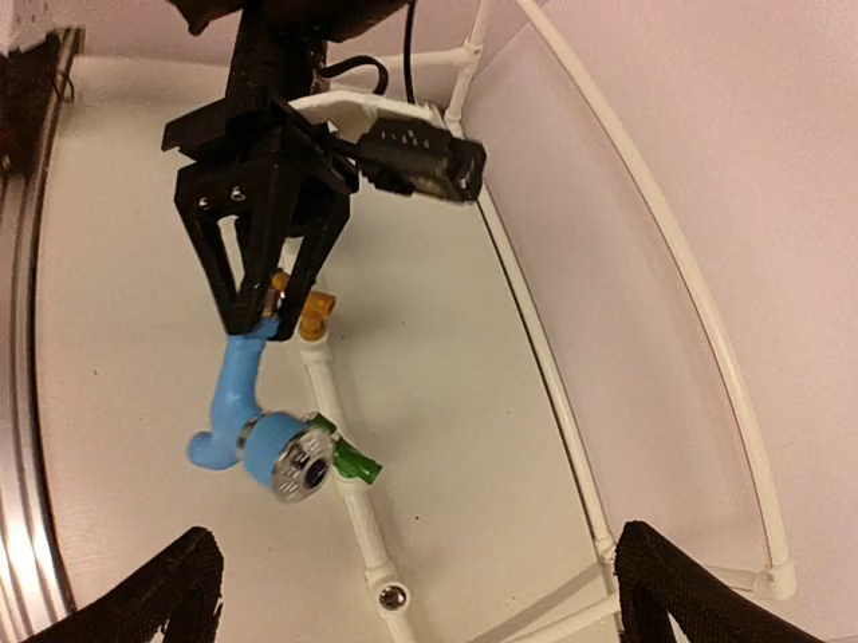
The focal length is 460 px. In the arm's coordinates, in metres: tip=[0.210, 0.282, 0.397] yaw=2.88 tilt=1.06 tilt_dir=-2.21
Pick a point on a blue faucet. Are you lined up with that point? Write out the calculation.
Blue faucet: pixel (248, 418)
Going straight down, the gripper lands at: (198, 530)
Gap right in the picture: about -0.016 m (measured parallel to the ground, though from here the point appears right of the landing spot)
Gap up in the picture: about 0.056 m
Picture right, in the arm's axes = (cos(yaw), sin(yaw)) = (cos(2.88), sin(2.88)) = (-0.966, 0.259)
Picture up, in the arm's axes = (-sin(yaw), cos(yaw)) = (-0.259, -0.966)
Move = gap right * picture right + gap up * picture up = -0.016 * (-0.966, 0.259) + 0.056 * (-0.259, -0.966) = (0.001, -0.058) m
Target = tip + move = (0.210, 0.282) + (0.001, -0.058) = (0.211, 0.224) m
Distance to move = sqrt(0.001^2 + (-0.058)^2) = 0.058 m
Lined up (within 0.02 m)? 0.058 >= 0.02, so no
